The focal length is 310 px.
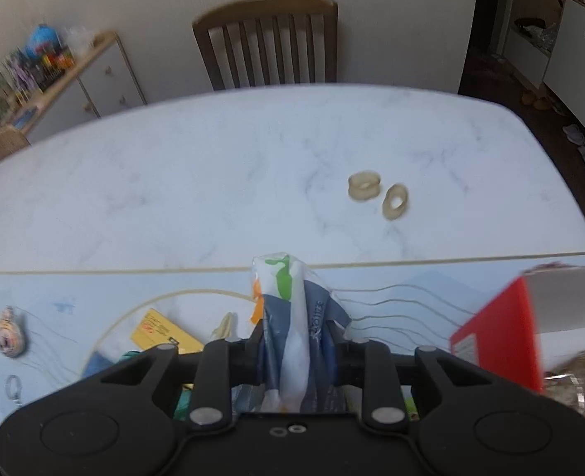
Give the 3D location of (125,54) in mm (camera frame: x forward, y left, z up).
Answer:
(896, 632, 705)

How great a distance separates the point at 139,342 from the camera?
0.661 ft

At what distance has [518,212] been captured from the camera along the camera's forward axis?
266 millimetres

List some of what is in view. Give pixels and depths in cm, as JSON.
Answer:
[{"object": "red box", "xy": [503, 329], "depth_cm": 12.9}]

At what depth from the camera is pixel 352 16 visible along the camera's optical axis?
2.748ft

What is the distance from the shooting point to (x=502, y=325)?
131 millimetres

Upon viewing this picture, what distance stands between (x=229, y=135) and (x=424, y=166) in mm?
236

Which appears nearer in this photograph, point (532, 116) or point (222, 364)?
point (222, 364)

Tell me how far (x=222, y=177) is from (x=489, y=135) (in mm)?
346

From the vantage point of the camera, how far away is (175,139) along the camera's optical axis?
38.1 cm

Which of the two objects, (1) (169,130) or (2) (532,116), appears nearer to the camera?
(1) (169,130)

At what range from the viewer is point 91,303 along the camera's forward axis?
0.26 meters

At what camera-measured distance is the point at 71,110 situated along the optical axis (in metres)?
0.66

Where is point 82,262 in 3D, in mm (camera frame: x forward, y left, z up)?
(288, 236, -24)

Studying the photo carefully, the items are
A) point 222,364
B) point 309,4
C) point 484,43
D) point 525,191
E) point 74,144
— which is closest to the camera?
point 222,364

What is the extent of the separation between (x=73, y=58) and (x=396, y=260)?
1.13 m

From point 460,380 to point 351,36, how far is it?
3.708 feet

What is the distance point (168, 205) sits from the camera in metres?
0.32
